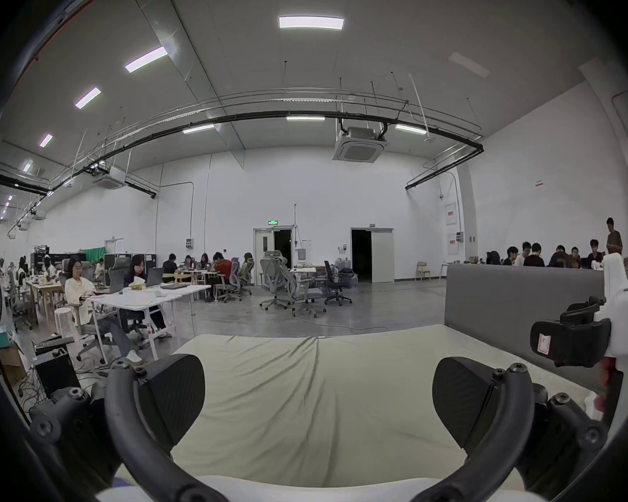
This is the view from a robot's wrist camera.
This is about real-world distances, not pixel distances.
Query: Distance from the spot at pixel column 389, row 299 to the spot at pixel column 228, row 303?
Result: About 3.95 m.
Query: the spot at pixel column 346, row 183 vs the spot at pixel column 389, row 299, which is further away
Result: The spot at pixel column 346, row 183.
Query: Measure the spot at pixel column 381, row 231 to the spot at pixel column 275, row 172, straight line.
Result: About 4.55 m.
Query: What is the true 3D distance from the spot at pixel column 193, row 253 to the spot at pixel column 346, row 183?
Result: About 6.41 m.
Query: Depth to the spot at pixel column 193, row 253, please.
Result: About 7.00 m.
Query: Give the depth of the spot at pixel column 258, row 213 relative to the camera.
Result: About 7.17 m.
